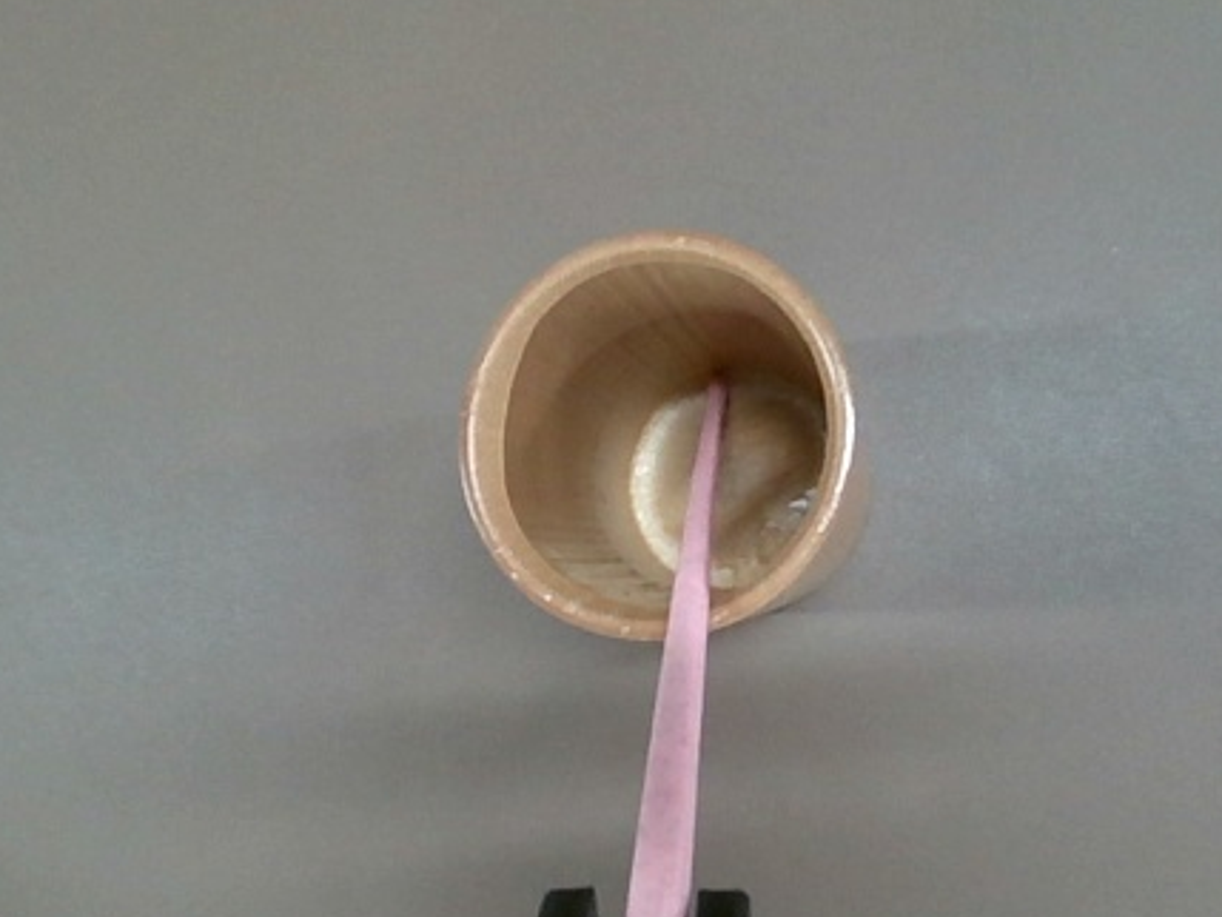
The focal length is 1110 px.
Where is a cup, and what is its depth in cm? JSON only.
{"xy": [599, 363], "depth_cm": 28.3}
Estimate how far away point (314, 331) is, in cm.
36.7
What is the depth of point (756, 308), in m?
0.246
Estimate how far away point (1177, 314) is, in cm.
32.4
